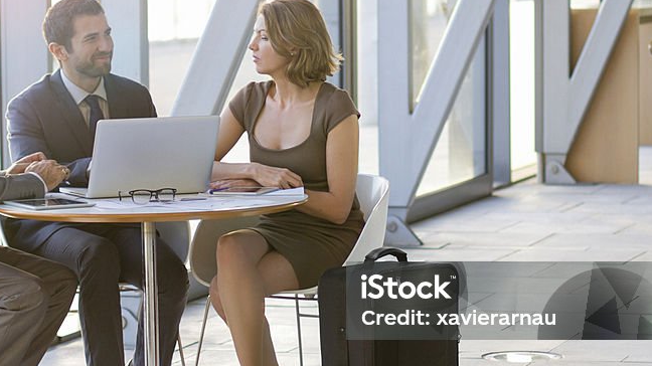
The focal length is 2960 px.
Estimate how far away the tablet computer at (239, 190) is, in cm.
823.0
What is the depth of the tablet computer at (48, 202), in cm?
785.4
